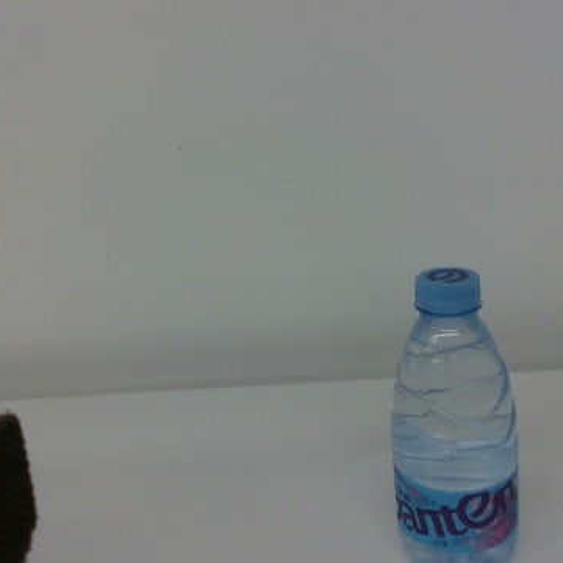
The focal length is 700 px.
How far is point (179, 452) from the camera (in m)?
0.52
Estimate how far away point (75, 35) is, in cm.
57.0
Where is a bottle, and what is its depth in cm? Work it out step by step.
Pixel: (454, 405)
Endpoints: (393, 415), (515, 415)
Apparent span = 515 - 393 = 122 px
True span: about 5.9 cm
Depth = focal length * true span / apparent span = 700 * 5.9 / 122 = 33.9 cm
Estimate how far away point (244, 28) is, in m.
0.56
